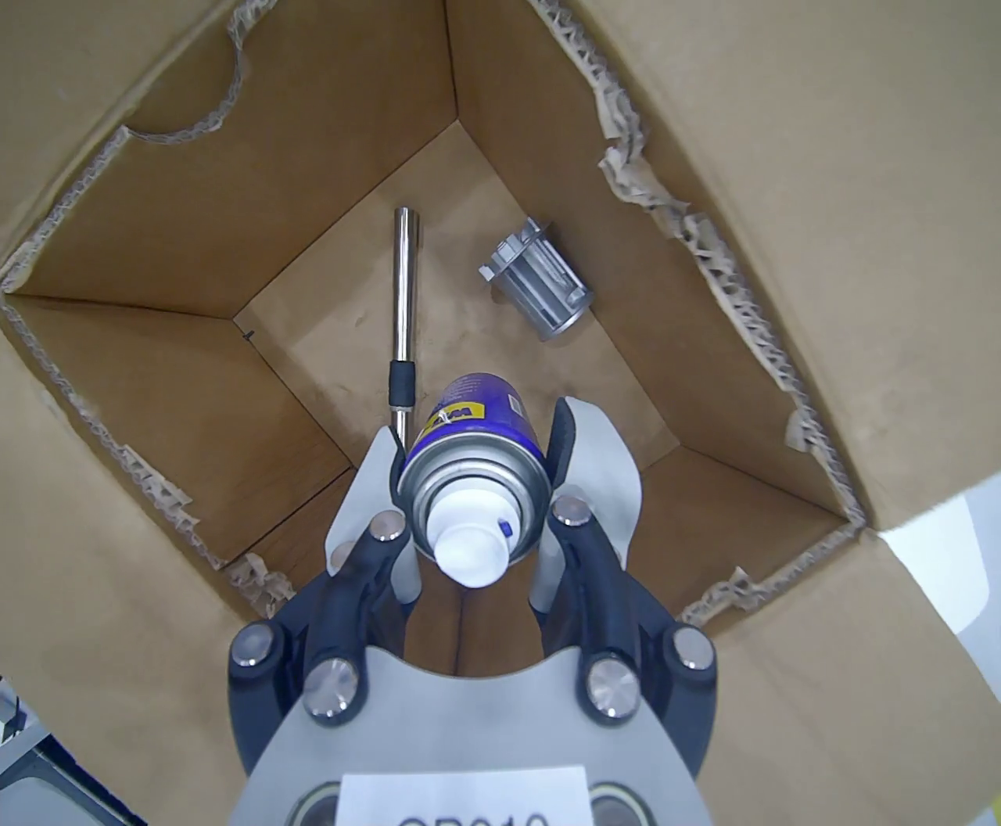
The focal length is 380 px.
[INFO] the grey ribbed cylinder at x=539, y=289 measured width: 1.7 inches
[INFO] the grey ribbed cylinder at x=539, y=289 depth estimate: 9.5 inches
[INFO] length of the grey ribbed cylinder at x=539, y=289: 2.7 inches
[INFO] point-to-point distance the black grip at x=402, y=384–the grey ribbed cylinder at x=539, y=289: 4.5 inches
